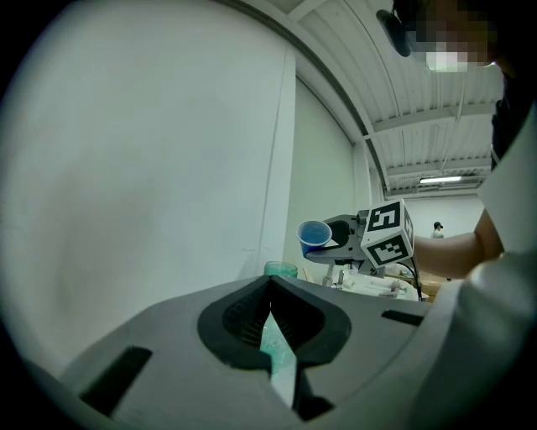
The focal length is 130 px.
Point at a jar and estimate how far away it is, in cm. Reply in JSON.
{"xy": [281, 270], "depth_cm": 21.2}
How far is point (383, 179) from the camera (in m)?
2.74
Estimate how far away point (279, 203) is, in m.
0.40
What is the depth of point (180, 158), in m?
0.23
